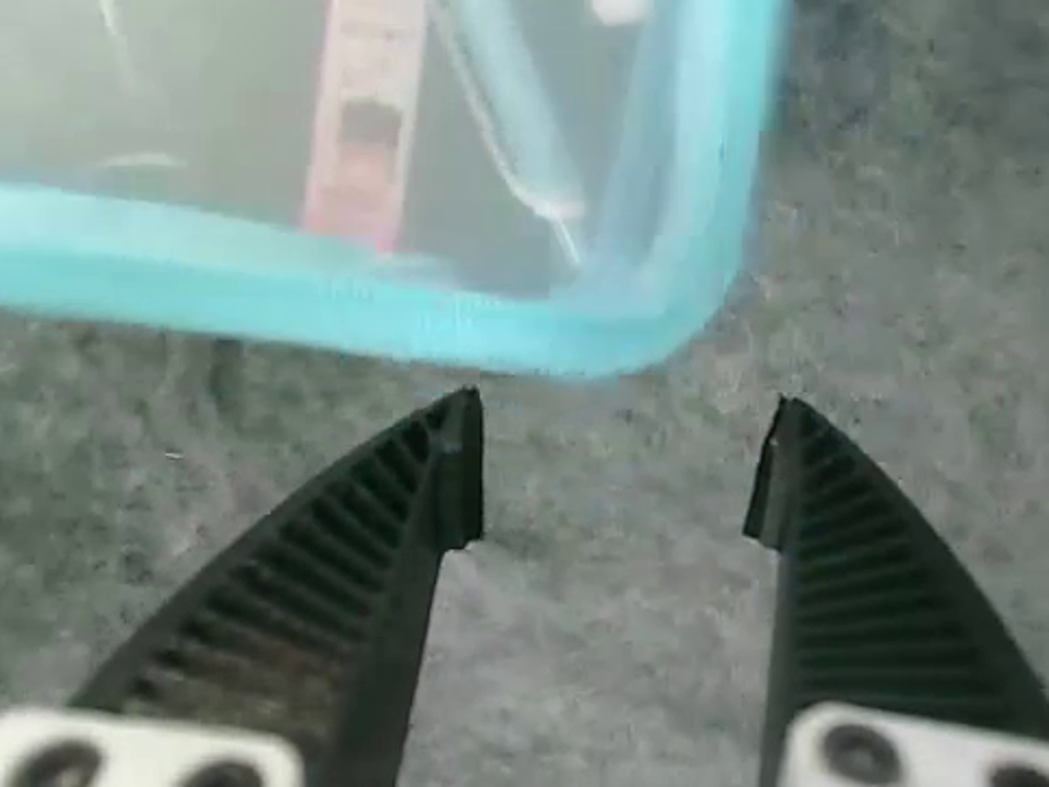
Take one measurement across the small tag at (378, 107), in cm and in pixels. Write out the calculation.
True size ≈ 2.1 cm
Edge pixels: (318, 99), (415, 113)
Size in pixels = √((415 − 318)² + (113 − 99)²) = 98 px
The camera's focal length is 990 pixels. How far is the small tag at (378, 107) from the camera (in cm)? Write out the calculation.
Depth = focal length × true size / size in pixels = 990 × 2.1 / 98 = 21.2 cm
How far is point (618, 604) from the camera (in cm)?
24.0
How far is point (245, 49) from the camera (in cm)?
21.3
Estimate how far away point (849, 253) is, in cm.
21.8
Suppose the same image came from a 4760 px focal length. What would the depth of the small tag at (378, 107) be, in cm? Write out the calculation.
Depth = focal length × true size / size in pixels = 4760 × 2.1 / 98 = 102.0 cm
